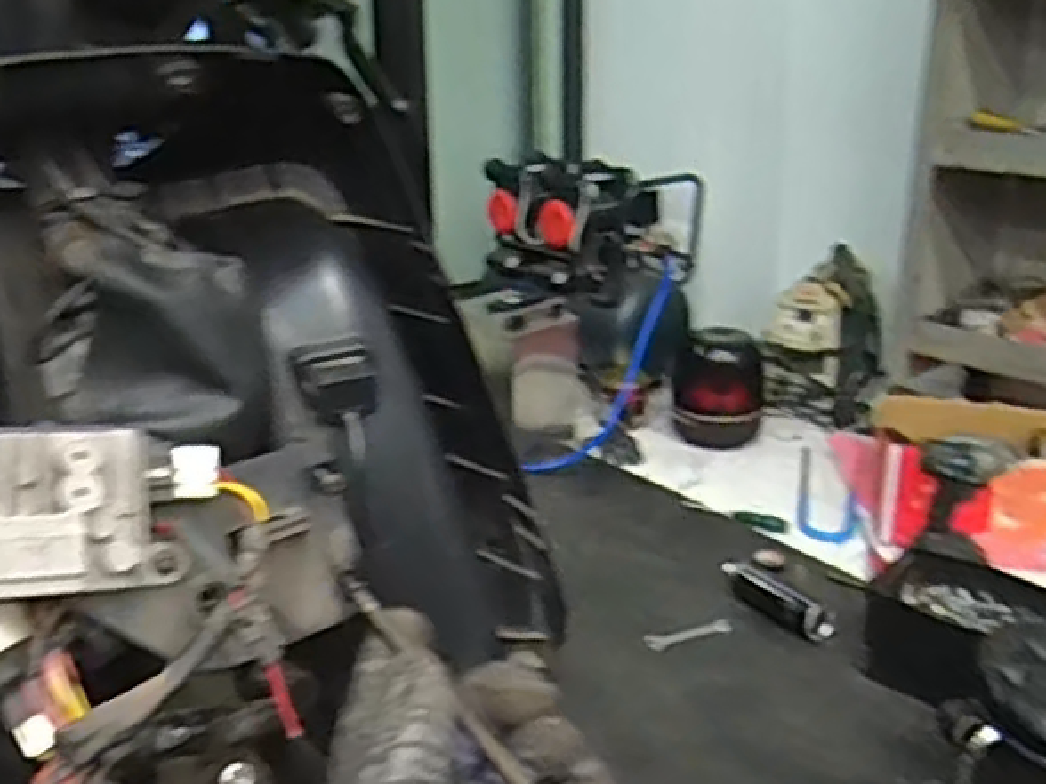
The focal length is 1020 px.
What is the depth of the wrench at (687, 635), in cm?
160.3
